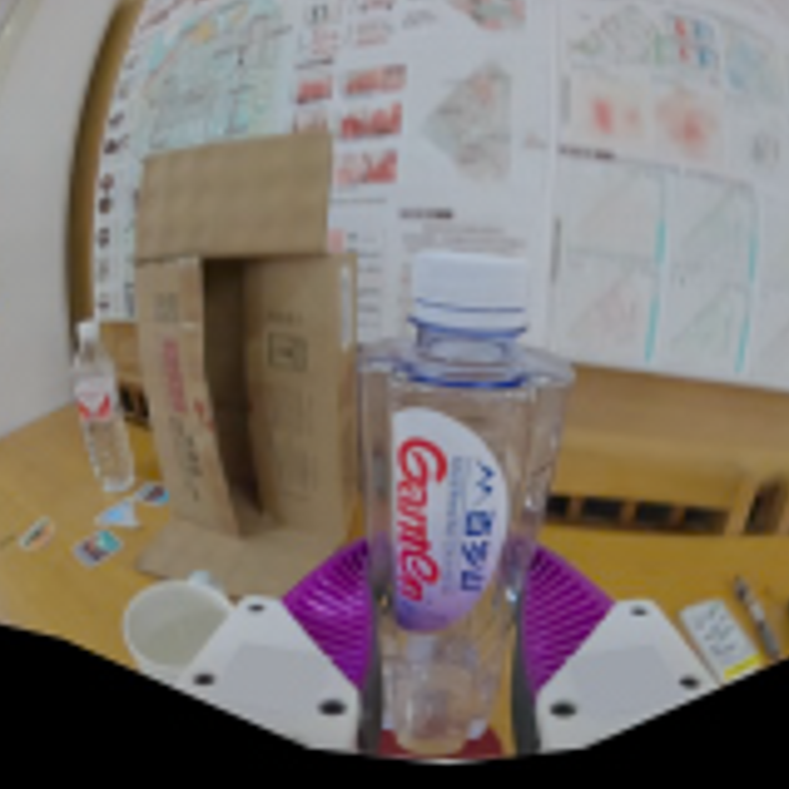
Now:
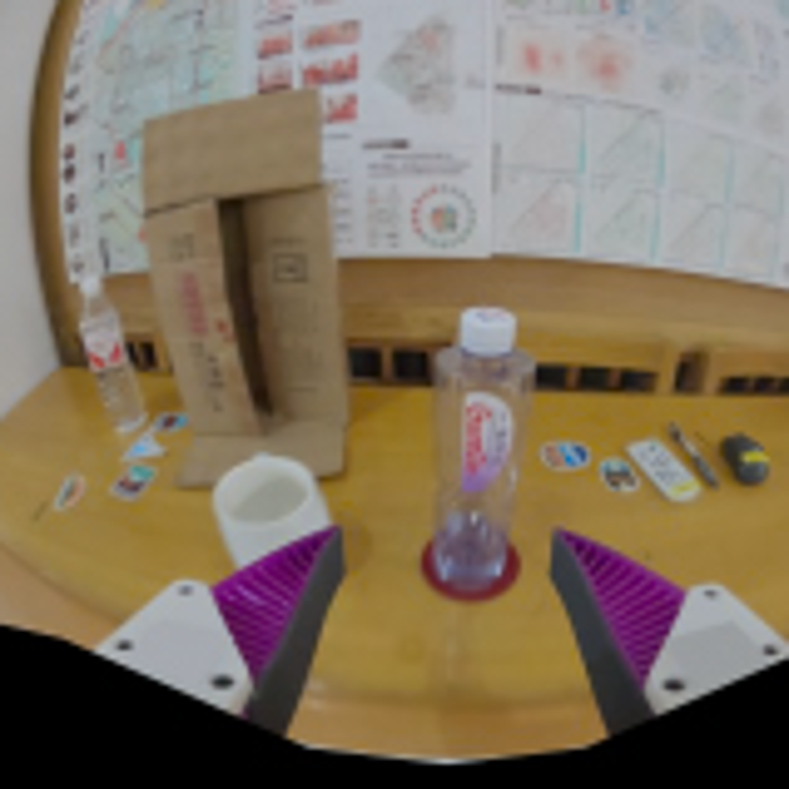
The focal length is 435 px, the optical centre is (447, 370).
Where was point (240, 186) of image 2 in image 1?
[233, 244]
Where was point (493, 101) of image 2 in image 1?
[556, 167]
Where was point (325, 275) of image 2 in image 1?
[324, 366]
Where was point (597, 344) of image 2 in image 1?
[663, 476]
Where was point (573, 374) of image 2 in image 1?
[628, 510]
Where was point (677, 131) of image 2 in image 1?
[770, 211]
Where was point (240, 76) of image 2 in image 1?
[275, 122]
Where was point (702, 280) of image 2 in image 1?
out of view
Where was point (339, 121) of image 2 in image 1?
[375, 182]
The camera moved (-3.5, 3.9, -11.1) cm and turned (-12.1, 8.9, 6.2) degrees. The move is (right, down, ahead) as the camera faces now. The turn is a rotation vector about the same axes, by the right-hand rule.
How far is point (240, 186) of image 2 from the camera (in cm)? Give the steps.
Same point in image 1: (233, 244)
Lens distortion: too large to triangulate
Estimated depth ~ 38.6 cm
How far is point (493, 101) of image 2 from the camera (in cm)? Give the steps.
Same point in image 1: (556, 167)
Lens distortion: too large to triangulate
Estimated depth ~ 49.4 cm
